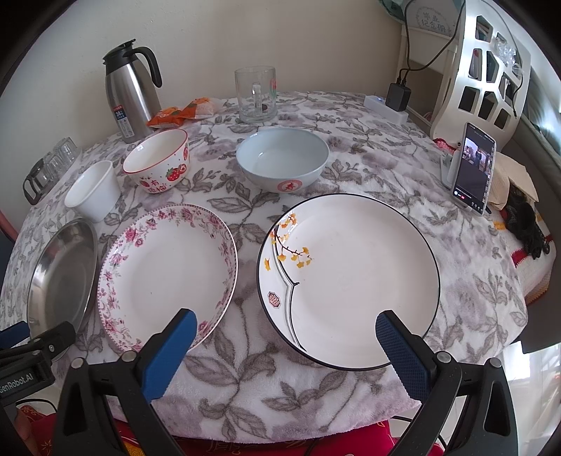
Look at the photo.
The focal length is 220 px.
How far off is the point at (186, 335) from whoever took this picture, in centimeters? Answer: About 8.8 centimeters.
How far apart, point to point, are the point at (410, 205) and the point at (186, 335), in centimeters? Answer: They're about 29.9 centimeters apart.
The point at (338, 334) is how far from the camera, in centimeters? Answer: It's roughly 18.3 centimeters from the lens.
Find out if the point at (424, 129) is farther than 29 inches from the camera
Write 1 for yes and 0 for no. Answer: 0
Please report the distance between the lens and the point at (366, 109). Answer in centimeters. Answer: The camera is 43.0 centimeters from the point at (366, 109).
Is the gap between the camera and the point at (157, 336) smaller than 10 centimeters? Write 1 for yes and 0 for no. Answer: 1
